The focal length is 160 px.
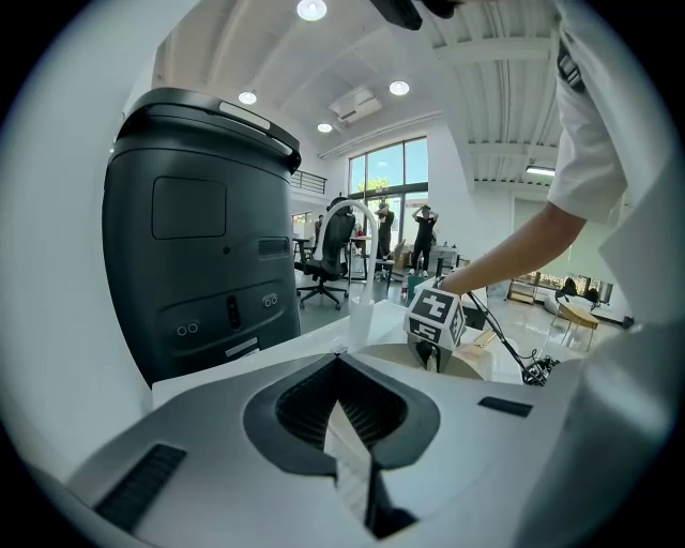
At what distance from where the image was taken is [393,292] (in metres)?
2.39

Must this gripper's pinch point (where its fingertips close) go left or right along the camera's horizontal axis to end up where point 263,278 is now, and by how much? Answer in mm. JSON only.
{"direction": "left", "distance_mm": 215}

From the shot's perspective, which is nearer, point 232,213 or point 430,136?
point 232,213

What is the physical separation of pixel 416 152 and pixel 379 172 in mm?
1382

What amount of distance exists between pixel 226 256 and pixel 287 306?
0.838 ft

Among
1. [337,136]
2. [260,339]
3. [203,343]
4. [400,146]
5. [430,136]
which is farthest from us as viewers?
[337,136]

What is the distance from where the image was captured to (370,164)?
4924 mm

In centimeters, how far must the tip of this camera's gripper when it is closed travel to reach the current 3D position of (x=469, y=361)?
33.7

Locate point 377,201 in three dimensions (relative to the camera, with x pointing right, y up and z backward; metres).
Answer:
(1.289, 2.452, -5.121)

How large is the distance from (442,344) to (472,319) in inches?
27.35

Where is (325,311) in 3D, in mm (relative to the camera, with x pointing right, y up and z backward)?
(-137, -393, -1628)

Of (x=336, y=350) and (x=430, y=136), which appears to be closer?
(x=336, y=350)

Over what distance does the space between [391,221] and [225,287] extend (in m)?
3.38

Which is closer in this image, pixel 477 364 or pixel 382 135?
pixel 477 364

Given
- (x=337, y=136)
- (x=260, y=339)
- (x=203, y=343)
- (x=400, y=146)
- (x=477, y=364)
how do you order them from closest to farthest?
(x=477, y=364) → (x=203, y=343) → (x=260, y=339) → (x=400, y=146) → (x=337, y=136)

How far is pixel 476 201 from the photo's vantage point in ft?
9.98

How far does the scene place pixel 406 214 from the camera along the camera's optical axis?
4576 mm

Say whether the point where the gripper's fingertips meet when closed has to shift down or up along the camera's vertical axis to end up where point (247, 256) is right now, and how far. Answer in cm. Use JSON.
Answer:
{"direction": "up", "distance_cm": 9.7}

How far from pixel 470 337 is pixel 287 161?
738 millimetres

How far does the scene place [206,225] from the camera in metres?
0.27

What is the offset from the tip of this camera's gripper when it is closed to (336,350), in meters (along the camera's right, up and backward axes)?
(-0.014, -0.123, -0.240)

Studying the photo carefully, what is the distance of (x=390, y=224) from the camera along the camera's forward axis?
321.2 centimetres

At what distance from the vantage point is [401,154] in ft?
13.50

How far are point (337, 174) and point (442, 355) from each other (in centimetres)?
688.1

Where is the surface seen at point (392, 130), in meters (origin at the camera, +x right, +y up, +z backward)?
(1.547, 4.206, -3.651)

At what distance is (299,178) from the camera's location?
17.510 ft

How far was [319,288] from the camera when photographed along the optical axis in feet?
6.02
